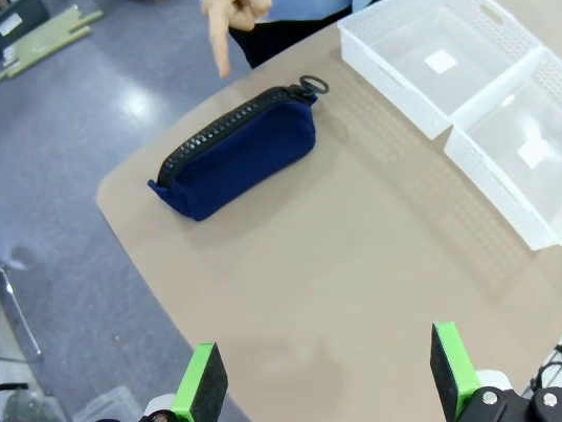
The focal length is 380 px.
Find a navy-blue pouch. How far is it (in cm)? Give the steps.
Location: (257, 139)
Edges: (162, 199), (311, 105)
Size in pixels = sqrt((311 - 162)^2 + (199 - 105)^2) = 176 px
Physical size ≈ 21.2 cm
Distance = focal length * physical size / size in pixels = 380 * 21.2 / 176 = 45.8 cm
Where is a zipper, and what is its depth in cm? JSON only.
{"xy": [237, 118], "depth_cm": 40.8}
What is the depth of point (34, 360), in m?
1.27
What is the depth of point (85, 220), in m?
1.46
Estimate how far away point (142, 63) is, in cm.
168.3
